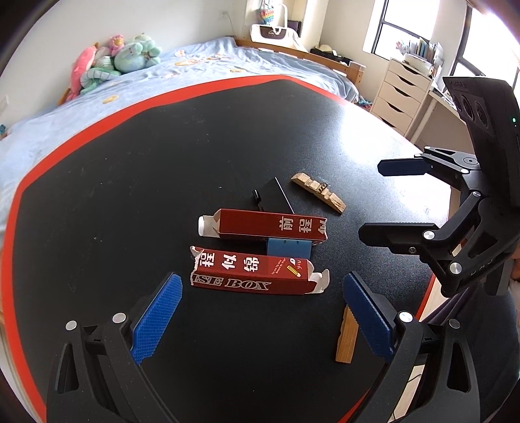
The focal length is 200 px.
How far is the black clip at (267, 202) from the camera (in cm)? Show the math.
Physical size: about 2.5 cm
Edges: (258, 208), (285, 194)
Apparent size = sqrt((285 - 258)^2 + (208 - 194)^2) = 30 px
Depth = focal length * physical size / apparent size = 200 * 2.5 / 30 = 16.7 cm
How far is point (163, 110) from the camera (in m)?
0.268
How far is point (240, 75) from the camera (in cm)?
60.3
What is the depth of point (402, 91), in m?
0.929
